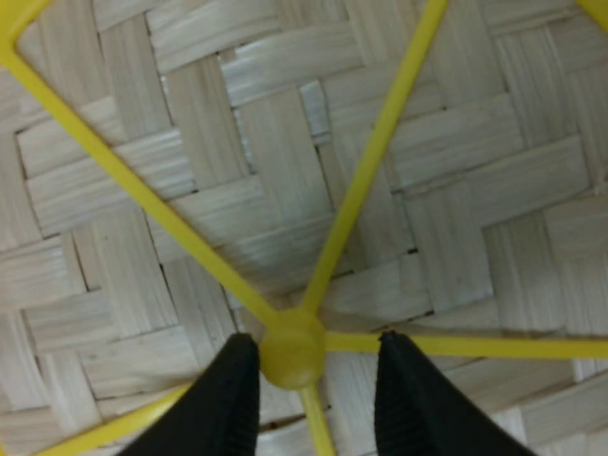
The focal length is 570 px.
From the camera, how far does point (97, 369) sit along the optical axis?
0.142 m

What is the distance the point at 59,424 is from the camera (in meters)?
0.149

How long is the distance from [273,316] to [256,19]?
0.067 meters

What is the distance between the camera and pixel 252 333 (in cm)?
13.2

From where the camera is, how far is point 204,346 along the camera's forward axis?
0.134 m

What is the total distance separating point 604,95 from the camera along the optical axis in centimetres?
13.1

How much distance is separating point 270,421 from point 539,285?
0.071m

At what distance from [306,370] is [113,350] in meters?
0.050

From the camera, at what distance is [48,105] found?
0.449 feet

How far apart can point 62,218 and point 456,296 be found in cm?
9.5

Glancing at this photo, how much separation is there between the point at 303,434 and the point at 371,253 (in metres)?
0.046

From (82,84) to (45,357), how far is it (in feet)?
0.226

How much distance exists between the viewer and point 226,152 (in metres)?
0.130

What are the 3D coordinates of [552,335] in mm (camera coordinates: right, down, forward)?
(59, 26, 135)

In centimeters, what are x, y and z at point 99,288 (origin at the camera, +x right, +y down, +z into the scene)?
(-4.9, 1.5, 13.8)

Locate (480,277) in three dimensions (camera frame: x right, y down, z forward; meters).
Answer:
(0.041, 0.012, 0.132)

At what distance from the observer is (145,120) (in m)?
0.133

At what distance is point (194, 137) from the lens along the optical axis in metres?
0.131
